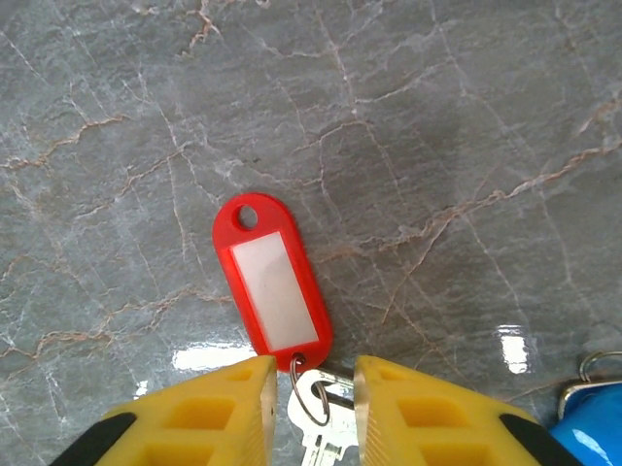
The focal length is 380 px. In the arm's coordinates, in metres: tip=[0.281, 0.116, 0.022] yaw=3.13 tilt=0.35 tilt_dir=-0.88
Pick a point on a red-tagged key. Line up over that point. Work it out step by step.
Red-tagged key: pixel (276, 285)
Spot straight below the gripper: (322, 359)
Error right in the picture ~ -0.012 m
Error up in the picture ~ 0.020 m
Picture right, in the arm's axes = (cos(yaw), sin(yaw)) = (cos(3.13), sin(3.13)) = (-1.000, 0.012)
Picture up, in the arm's axes = (-sin(yaw), cos(yaw)) = (-0.012, -1.000)
Move = error right * picture right + error up * picture up = -0.012 * (-1.000, 0.012) + 0.020 * (-0.012, -1.000) = (0.012, -0.020) m
New position = tip + move = (0.281, 0.116) + (0.012, -0.020) = (0.293, 0.096) m
Distance to move = sqrt(0.012**2 + (-0.020)**2) = 0.023 m
Already lined up (within 0.02 m)? 0.023 >= 0.02, so no
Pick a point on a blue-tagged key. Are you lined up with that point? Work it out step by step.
Blue-tagged key: pixel (589, 426)
Spot straight below the gripper: (322, 359)
Error right in the picture ~ 0.062 m
Error up in the picture ~ -0.007 m
Picture right, in the arm's axes = (cos(yaw), sin(yaw)) = (cos(3.13), sin(3.13)) = (-1.000, 0.012)
Picture up, in the arm's axes = (-sin(yaw), cos(yaw)) = (-0.012, -1.000)
Move = error right * picture right + error up * picture up = 0.062 * (-1.000, 0.012) + (-0.007) * (-0.012, -1.000) = (-0.062, 0.008) m
New position = tip + move = (0.281, 0.116) + (-0.062, 0.008) = (0.219, 0.124) m
Distance to move = sqrt((-0.062)**2 + 0.008**2) = 0.063 m
Lined up (within 0.02 m)? 0.063 >= 0.02, so no
